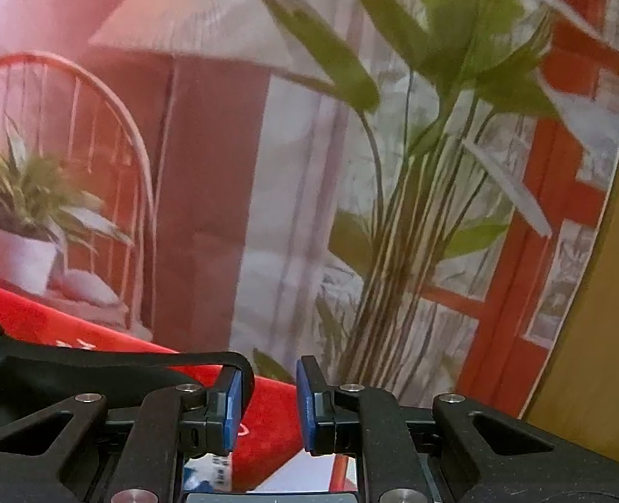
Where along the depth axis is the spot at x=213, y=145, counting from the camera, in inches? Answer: approx. 19.5 inches
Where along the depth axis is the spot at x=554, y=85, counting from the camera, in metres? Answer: approx. 0.420 metres
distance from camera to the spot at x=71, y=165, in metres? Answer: approx. 0.524 metres
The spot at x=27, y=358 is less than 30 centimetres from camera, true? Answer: yes
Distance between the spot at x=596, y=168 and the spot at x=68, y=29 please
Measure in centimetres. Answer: approx. 65.0 centimetres
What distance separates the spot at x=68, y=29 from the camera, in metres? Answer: approx. 0.465 metres
